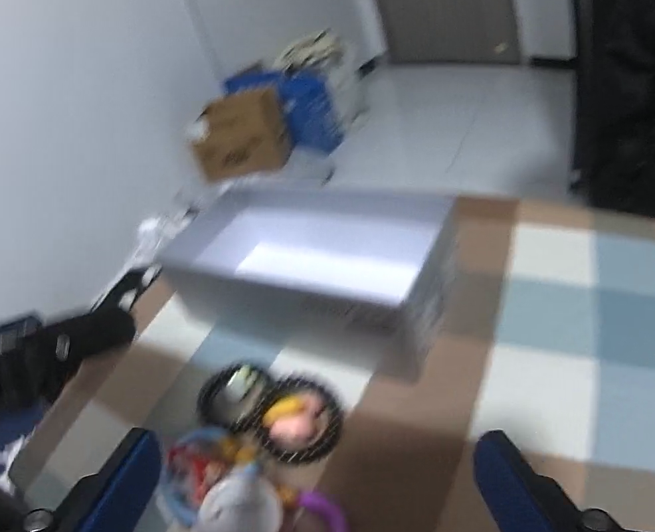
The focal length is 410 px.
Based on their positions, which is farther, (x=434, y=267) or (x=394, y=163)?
(x=394, y=163)

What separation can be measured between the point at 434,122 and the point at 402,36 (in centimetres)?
110.7

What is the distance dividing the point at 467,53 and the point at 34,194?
7.526 feet

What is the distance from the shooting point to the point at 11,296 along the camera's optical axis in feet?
2.55

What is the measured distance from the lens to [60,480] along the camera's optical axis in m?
0.20

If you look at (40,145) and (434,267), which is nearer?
(434,267)

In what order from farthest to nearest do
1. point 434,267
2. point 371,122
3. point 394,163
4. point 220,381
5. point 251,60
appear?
point 371,122, point 251,60, point 394,163, point 220,381, point 434,267

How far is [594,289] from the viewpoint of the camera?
227 millimetres

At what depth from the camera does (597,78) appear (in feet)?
1.22

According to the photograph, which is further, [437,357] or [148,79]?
[148,79]

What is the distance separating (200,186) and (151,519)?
3.804 ft

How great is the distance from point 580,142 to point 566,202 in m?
0.17

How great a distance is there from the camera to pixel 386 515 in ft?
0.52

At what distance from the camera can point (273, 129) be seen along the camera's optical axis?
114.2 cm

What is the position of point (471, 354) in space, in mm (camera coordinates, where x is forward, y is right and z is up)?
(217, 82, -48)

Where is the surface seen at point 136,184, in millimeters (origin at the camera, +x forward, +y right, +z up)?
(1080, -546, 249)

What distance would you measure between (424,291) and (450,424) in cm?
6.8

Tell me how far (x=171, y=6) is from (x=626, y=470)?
1453 mm

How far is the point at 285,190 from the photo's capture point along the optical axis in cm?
29.7

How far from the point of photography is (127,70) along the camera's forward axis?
3.218ft

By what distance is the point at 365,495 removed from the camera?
6.65 inches

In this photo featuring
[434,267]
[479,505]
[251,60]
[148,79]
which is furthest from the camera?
[251,60]

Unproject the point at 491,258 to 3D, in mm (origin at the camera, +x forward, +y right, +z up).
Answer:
(274, 116, 7)
